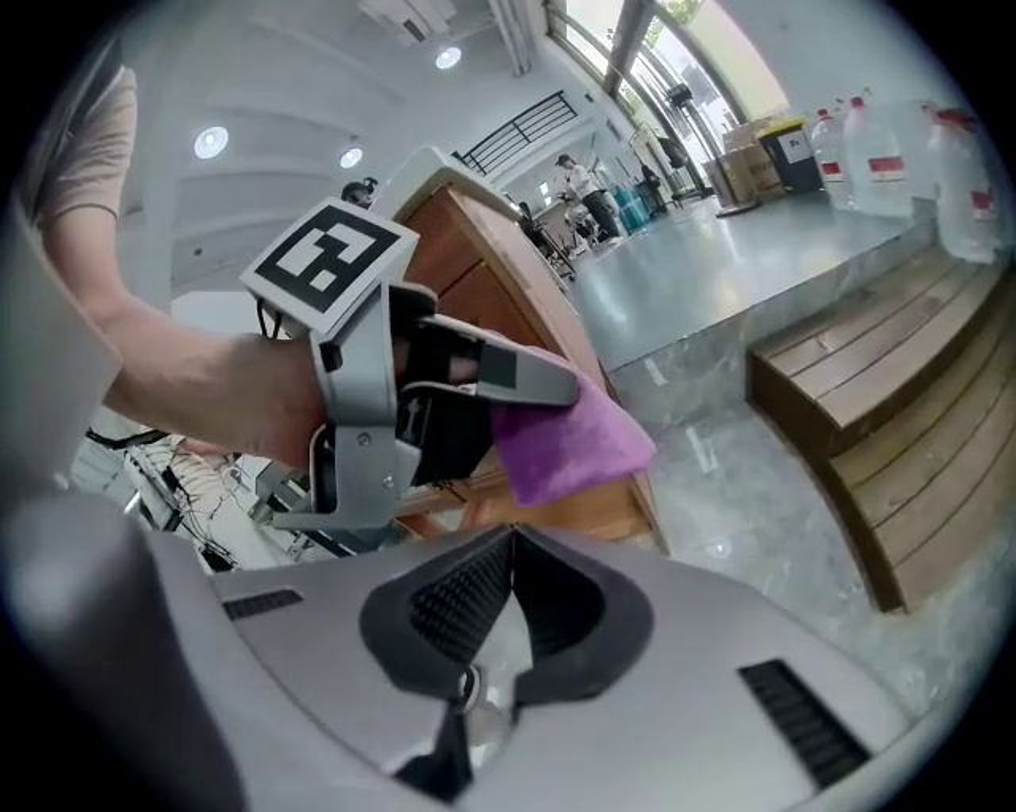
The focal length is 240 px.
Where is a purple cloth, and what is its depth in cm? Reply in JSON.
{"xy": [551, 452], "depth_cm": 15.5}
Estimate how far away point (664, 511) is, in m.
0.558
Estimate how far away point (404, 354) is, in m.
0.122
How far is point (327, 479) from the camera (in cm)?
11.3
